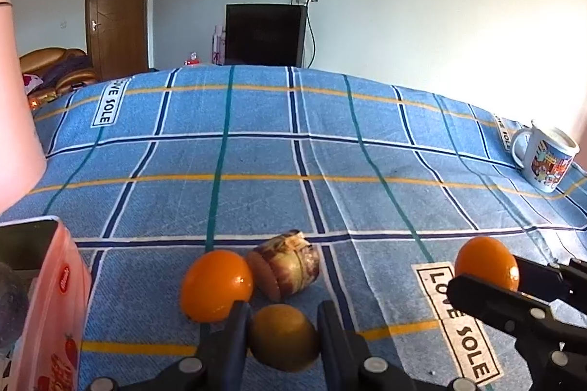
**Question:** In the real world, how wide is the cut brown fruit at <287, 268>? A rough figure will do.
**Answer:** around 4 centimeters

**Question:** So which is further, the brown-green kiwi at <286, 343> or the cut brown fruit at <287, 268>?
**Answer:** the cut brown fruit

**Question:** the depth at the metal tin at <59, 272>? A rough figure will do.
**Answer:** around 12 centimeters

